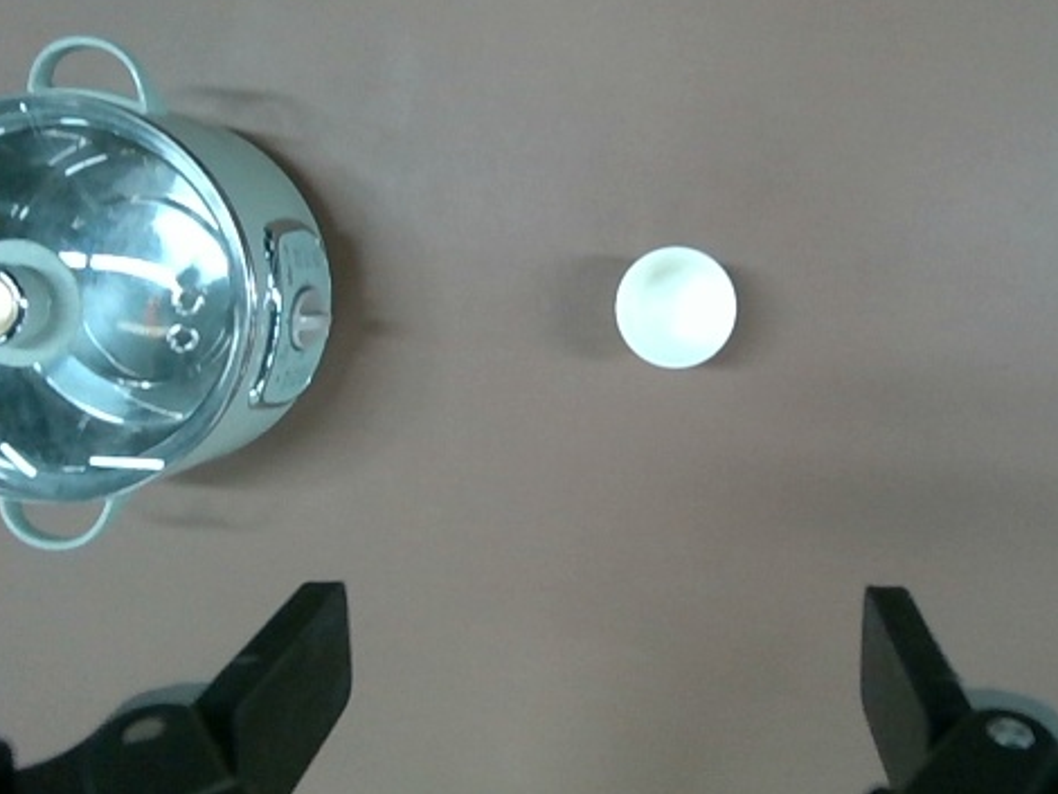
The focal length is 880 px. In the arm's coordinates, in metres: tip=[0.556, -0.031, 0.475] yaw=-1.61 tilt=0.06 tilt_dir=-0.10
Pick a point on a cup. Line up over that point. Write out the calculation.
Cup: at (676, 309)
Spot straight below the gripper: (645, 370)
Gap right in the picture ≈ 0.022 m
Gap up in the picture ≈ 0.047 m
Picture right, in the arm's axes = (cos(yaw), sin(yaw)) = (cos(-1.61), sin(-1.61)) = (-0.039, -0.999)
Picture up, in the arm's axes = (-sin(yaw), cos(yaw)) = (0.999, -0.039)
Move = gap right × picture right + gap up × picture up = 0.022 × (-0.039, -0.999) + 0.047 × (0.999, -0.039) = (0.046, -0.024) m
New position = tip + move = (0.556, -0.031) + (0.046, -0.024) = (0.602, -0.055) m
Distance to move = √(0.046² + (-0.024)²) = 0.052 m
Lined up already (within 0.02 m)? 0.052 ≥ 0.02, so no
